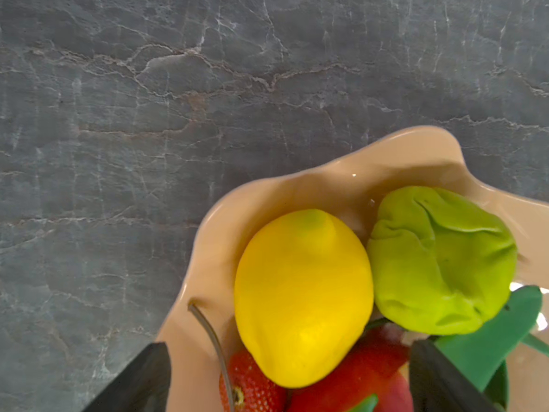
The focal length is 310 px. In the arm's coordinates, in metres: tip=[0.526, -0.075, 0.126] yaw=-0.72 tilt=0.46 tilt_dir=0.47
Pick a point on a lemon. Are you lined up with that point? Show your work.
Lemon: pixel (302, 295)
Going straight down, the gripper lands at: (264, 315)
Offset right in the image: about 0.015 m
Offset up in the image: about 0.008 m
Image right, in the arm's axes = (cos(yaw), sin(yaw)) = (cos(-0.72), sin(-0.72)) = (0.752, -0.659)
Image up, in the arm's axes = (-sin(yaw), cos(yaw)) = (0.659, 0.752)
Move = offset right * image right + offset up * image up = 0.015 * (0.752, -0.659) + 0.008 * (0.659, 0.752) = (0.017, -0.004) m
Goal = tip + move = (0.526, -0.075) + (0.017, -0.004) = (0.543, -0.079) m
Length of the move = sqrt(0.017^2 + (-0.004)^2) = 0.017 m
Lined up (within 0.02 m)? 0.017 < 0.02, so yes
